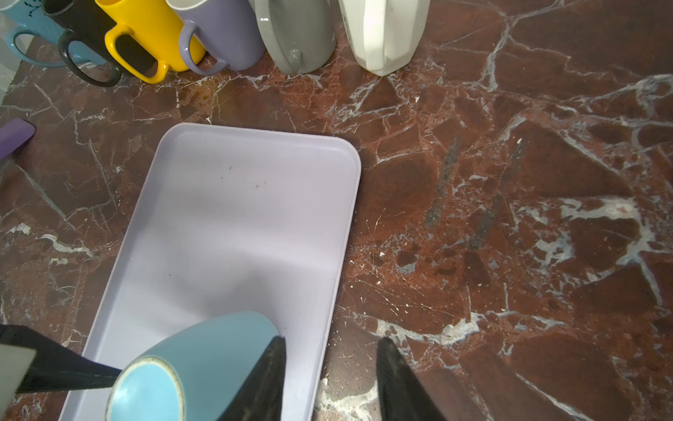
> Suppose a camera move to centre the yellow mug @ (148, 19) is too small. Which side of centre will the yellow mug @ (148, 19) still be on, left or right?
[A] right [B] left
[B]
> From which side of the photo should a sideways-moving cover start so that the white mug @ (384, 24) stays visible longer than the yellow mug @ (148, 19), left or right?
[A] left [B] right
[A]
